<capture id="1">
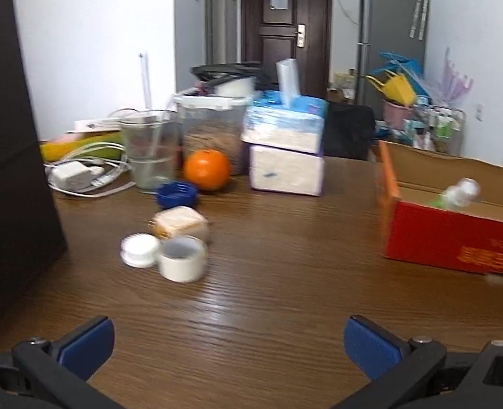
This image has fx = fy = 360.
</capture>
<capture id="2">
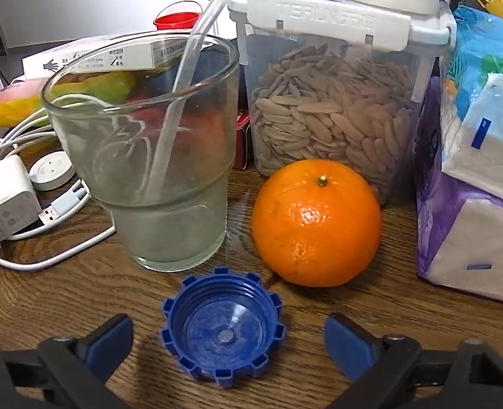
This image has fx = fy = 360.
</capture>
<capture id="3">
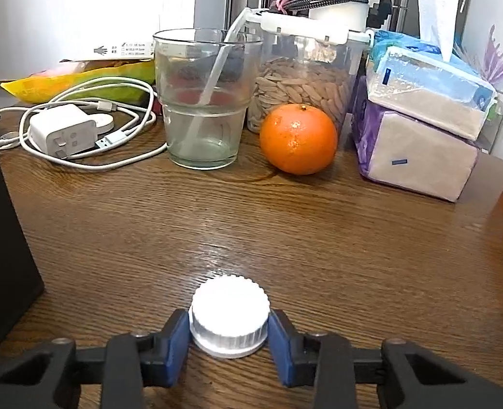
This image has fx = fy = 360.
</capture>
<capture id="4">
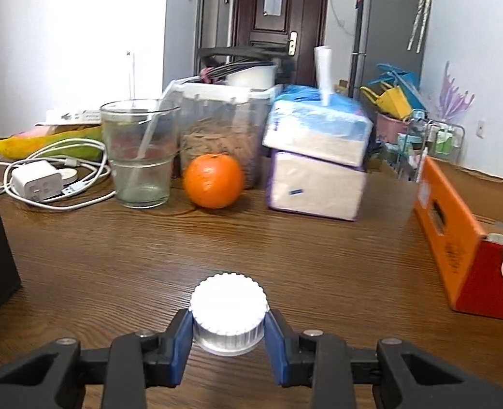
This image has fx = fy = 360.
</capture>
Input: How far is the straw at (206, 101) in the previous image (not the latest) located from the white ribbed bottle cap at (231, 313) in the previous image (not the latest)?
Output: Estimated: 174 millimeters.
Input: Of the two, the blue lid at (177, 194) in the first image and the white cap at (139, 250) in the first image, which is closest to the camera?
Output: The white cap sits closer.
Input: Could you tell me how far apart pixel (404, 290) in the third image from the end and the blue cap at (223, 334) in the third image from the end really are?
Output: Approximately 102 millimeters.
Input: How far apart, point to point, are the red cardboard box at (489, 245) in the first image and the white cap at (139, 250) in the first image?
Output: That's roughly 376 millimeters.
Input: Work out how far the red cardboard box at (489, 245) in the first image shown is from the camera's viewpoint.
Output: The depth is 333 millimeters.
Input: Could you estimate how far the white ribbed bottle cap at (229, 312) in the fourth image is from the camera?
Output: Approximately 144 millimeters.
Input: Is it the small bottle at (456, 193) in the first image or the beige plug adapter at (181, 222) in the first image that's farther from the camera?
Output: I think the beige plug adapter.
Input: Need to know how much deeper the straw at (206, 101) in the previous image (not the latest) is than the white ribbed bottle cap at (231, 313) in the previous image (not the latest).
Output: Approximately 120 millimeters.
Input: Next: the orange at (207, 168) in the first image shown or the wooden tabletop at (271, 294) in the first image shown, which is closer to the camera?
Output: The wooden tabletop is nearer.
